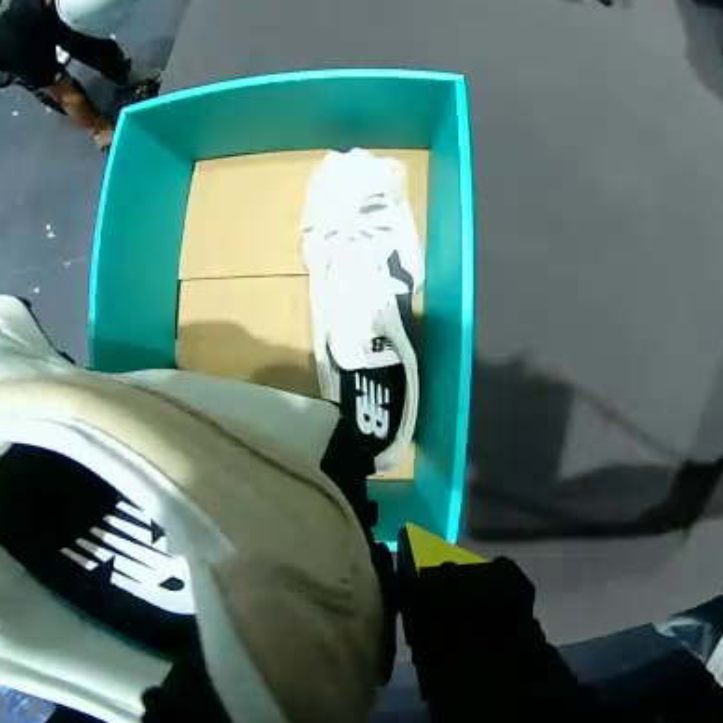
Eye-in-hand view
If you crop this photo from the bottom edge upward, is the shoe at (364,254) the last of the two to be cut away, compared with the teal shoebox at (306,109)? no
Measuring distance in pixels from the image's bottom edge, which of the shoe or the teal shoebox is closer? the shoe
